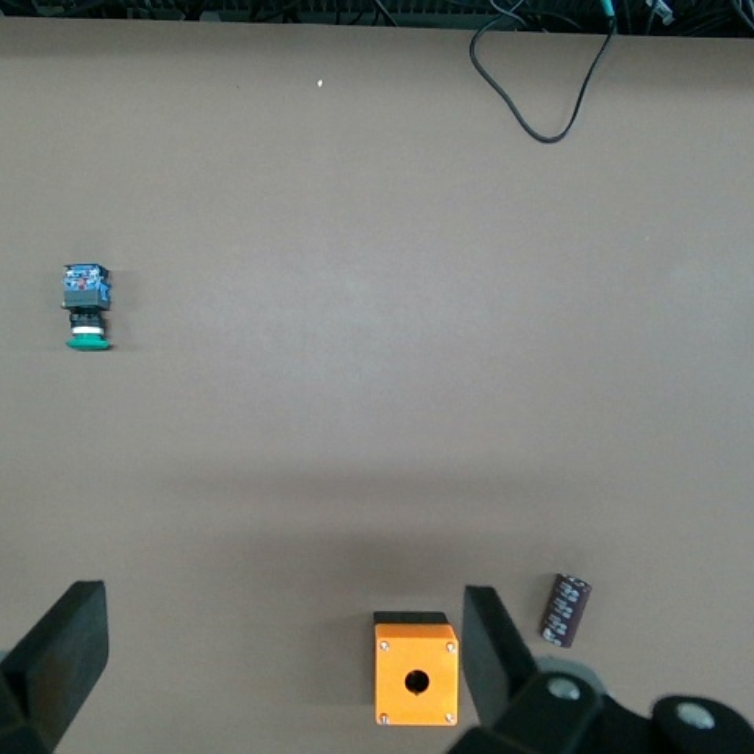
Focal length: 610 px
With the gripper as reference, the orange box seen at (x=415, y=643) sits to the right.
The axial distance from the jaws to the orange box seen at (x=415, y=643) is 36.0 cm.
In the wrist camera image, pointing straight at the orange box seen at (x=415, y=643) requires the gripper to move down.
